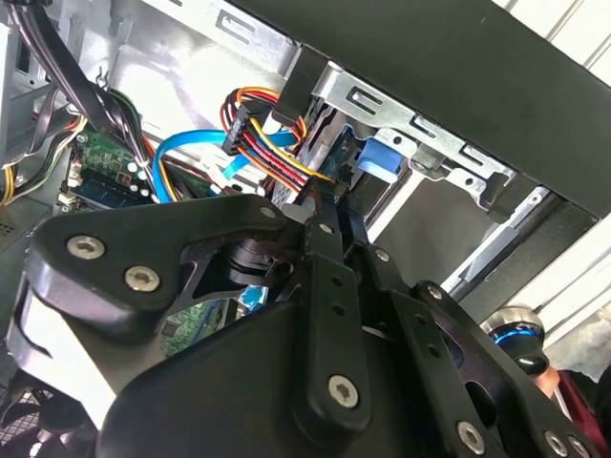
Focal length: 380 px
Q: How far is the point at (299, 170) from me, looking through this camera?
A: About 6 inches from the camera.
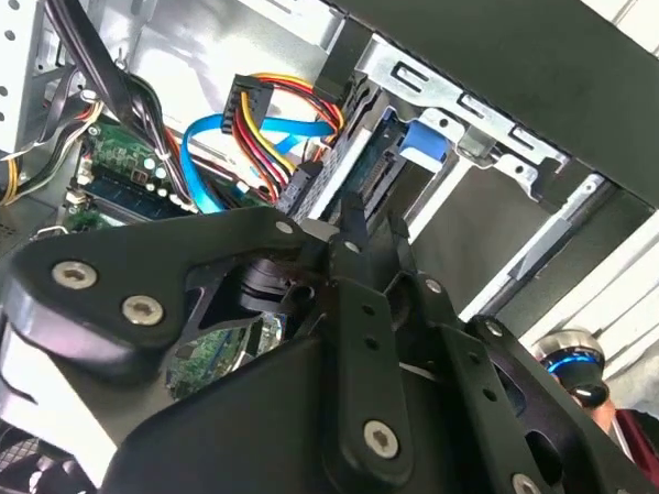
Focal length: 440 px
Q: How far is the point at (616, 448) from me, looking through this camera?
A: About 3 inches from the camera.
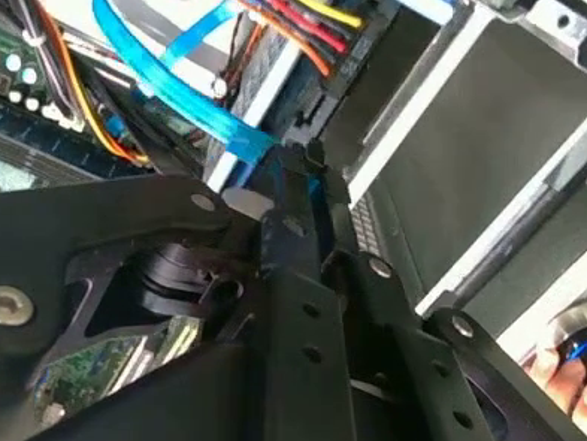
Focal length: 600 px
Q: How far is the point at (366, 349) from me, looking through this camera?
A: About 4 inches from the camera.
